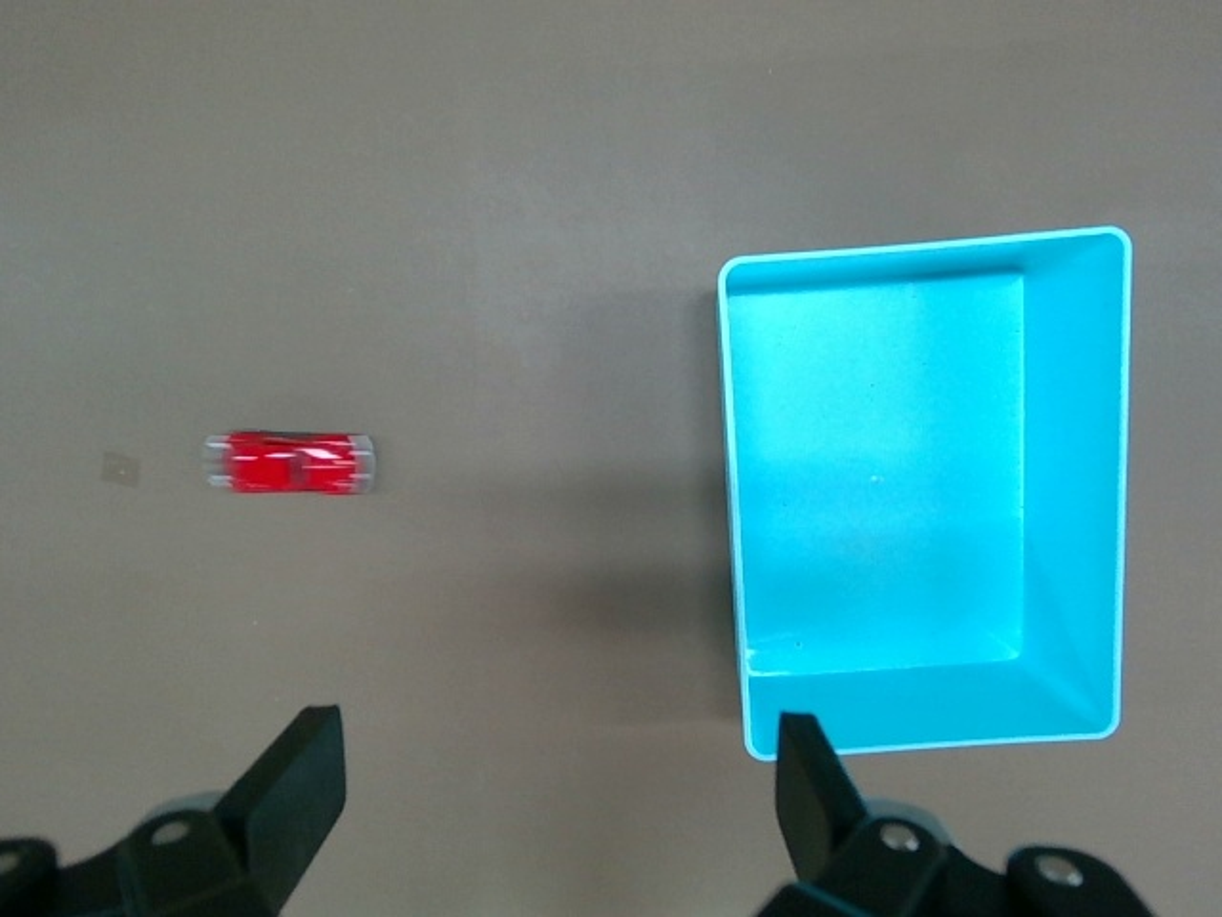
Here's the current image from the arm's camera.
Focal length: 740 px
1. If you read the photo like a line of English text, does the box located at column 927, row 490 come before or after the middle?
after
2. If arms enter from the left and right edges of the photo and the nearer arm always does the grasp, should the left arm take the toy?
yes
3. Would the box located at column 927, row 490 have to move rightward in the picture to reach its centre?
no
